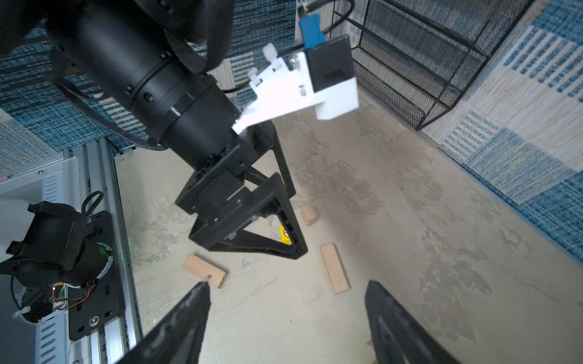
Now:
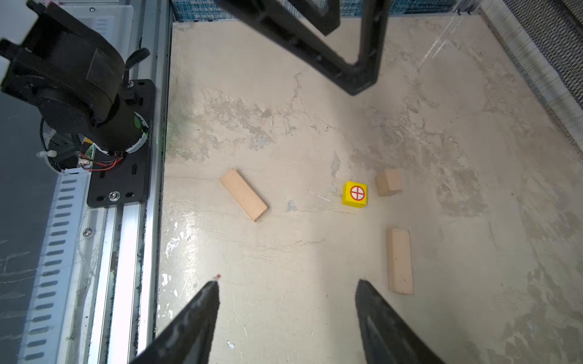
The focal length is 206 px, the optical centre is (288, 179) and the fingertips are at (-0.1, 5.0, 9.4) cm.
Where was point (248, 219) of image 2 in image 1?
[213, 289]
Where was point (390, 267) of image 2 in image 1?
[329, 276]
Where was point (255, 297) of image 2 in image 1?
[235, 350]
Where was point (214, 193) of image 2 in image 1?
[181, 279]
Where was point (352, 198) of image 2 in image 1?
[286, 237]
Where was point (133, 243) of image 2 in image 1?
[120, 354]
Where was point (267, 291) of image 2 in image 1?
[243, 340]
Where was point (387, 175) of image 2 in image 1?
[304, 209]
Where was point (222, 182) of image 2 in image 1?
[185, 268]
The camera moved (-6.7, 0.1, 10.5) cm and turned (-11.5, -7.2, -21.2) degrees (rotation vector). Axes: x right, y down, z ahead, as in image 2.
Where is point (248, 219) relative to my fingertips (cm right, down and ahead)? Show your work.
In image 1: (213, 289)
Lens distortion: small, but non-square pixels can throw off triangulation
Estimated depth ≈ 28.5 cm
Right of the camera ≈ -5.5 cm
Down from the camera ≈ 5.2 cm
From the fingertips = (right, down, depth) - fingertips = (-5.5, 5.2, 28.5) - (-0.1, 5.0, 9.4) = (-5.4, 0.2, 19.1) cm
Would closing now pinch that exact spot? no
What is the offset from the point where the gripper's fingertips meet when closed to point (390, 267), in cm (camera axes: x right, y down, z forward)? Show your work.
In image 1: (329, 276)
Lens distortion: small
With the camera's turn undone = (329, 276) rotated by (11.5, 7.2, 21.2) degrees = (323, 244)
Shift in x = 323 - 390 = -67 px
Pixels from centre = 323 - 288 = 35 px
Depth = (focal length × move right - pixels from centre × move ahead) / shift = (206 × (-6.7) - 35 × 10.5) / (-67) = (-1380.2 - 367.5) / (-67) = -1747.7 / (-67) = 26.1 cm
Right of the camera ≈ 13.0 cm
Down from the camera ≈ 10.5 cm
From the fingertips = (right, down, depth) - fingertips = (13.0, 10.5, 26.1) - (-0.1, 5.0, 9.4) = (13.1, 5.5, 16.7) cm
Would closing now pinch that exact spot? no
